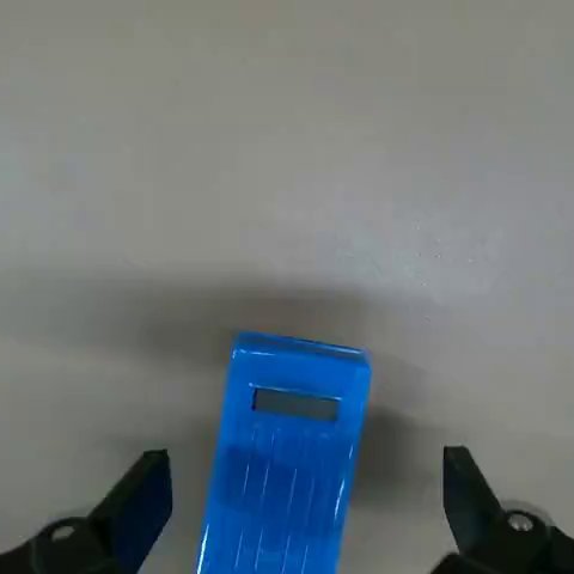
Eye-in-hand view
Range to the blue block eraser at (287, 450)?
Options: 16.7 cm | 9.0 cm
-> 16.7 cm
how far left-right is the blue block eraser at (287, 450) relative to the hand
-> 0.9 cm to the left
